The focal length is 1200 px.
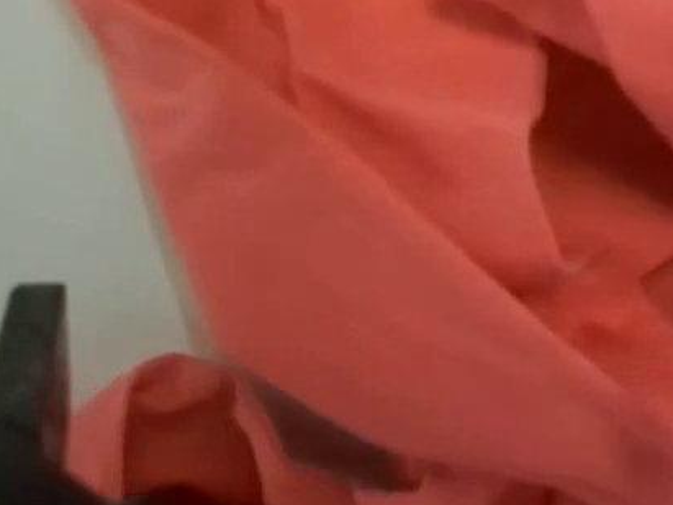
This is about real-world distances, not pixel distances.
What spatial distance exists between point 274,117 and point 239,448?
78 mm

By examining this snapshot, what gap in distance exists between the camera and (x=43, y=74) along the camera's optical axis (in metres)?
0.255

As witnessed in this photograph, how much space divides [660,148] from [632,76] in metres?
0.039

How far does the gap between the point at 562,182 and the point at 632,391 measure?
0.146 ft

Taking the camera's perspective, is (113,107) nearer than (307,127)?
No

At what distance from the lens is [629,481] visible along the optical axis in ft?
0.702

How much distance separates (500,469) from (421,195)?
2.00 inches

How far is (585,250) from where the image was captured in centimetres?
24.8

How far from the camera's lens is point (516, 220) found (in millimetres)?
222

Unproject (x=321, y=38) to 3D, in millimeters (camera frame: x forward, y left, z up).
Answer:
(233, 3, 42)

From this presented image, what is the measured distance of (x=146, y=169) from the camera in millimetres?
259

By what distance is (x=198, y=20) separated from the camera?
0.802 ft

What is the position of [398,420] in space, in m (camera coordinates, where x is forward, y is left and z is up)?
(0.227, -0.011, -0.031)

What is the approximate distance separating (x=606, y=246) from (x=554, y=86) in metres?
0.034

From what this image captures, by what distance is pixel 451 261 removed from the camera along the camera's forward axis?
210 millimetres

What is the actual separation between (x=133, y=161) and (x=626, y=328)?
0.347ft

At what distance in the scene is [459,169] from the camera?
0.223 meters

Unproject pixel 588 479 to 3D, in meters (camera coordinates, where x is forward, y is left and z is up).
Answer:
(0.215, -0.042, -0.038)

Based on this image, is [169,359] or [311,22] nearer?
[311,22]

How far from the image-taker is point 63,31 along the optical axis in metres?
0.252
